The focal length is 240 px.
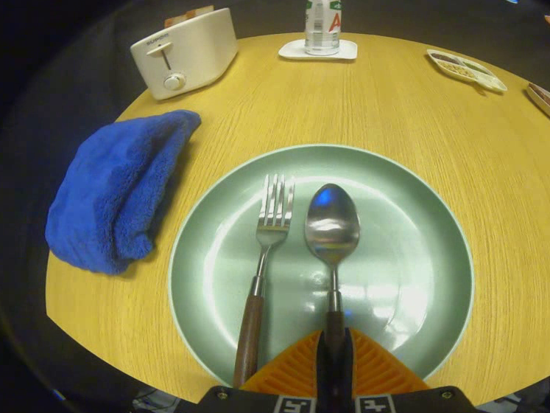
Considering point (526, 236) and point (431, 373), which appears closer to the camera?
point (431, 373)

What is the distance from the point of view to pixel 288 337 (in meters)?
0.130

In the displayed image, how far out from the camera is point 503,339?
89 mm

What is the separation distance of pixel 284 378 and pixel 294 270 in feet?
0.277

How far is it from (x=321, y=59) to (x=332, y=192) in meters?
0.317

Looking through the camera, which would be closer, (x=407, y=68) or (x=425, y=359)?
(x=425, y=359)

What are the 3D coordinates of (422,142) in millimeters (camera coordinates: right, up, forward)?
(146, 82, 203)

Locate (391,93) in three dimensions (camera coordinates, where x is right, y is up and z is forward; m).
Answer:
(0.138, 0.180, 0.254)

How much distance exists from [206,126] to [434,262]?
0.891 feet

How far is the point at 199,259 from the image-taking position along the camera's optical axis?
16.0 cm

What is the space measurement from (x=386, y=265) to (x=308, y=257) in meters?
0.053

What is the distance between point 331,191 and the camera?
163 mm

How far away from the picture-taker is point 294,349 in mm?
104

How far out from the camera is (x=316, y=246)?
15.0 cm

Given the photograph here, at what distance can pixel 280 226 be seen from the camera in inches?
6.36

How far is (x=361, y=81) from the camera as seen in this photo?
27.4cm

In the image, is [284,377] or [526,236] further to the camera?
[526,236]

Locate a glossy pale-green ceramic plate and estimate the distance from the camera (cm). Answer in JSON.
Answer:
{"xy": [406, 273], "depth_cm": 13.4}

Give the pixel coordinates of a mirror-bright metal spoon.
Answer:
[331, 226]
